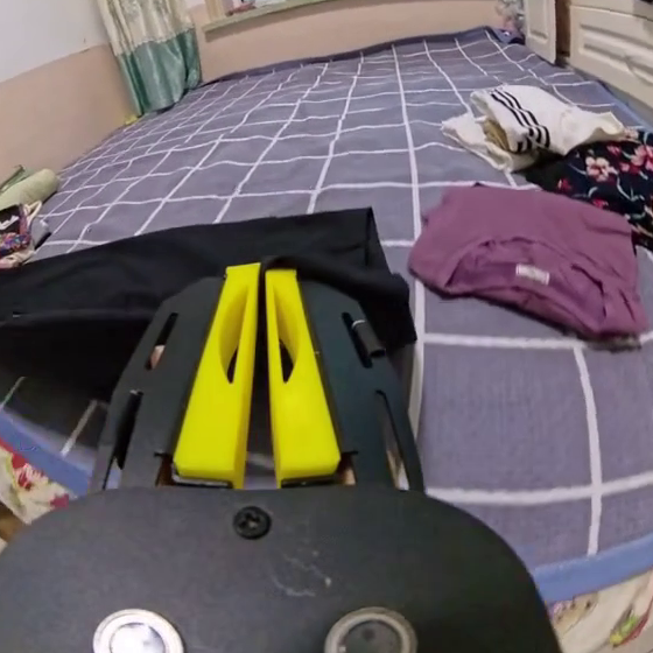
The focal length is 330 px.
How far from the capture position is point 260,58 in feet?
5.831

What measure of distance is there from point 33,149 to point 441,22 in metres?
2.702

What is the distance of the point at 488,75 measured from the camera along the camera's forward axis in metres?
1.134

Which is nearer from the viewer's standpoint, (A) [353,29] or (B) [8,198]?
(B) [8,198]

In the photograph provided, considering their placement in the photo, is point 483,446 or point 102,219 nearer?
point 483,446

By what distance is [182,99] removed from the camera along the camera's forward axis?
1.793 metres

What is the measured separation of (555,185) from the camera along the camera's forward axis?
0.540 m

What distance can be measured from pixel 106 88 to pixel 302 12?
1.514m

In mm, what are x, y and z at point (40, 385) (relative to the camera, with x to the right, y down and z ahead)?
(-498, 128, 439)

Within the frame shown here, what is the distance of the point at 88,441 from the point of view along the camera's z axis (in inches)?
15.06

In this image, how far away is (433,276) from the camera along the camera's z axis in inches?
18.54

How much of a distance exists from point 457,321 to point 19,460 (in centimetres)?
70.1

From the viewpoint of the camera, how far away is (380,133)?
2.834ft

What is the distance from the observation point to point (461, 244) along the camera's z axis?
47.5 centimetres

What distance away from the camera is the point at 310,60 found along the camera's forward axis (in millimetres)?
1723

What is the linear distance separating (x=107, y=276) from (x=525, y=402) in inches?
29.88

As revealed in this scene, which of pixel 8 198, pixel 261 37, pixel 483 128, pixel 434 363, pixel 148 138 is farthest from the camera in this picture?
pixel 261 37

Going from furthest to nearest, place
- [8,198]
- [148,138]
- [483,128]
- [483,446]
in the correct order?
[148,138] > [8,198] > [483,128] > [483,446]

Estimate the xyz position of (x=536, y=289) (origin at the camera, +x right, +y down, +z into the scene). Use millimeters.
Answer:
(286, -39, 399)

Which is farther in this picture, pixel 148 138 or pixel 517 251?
pixel 148 138

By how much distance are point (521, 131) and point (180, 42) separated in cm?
239.6

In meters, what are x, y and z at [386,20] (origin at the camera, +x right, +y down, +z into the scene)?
(0.475, -1.905, 1.499)

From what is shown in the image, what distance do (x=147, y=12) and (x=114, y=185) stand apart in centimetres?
164.1
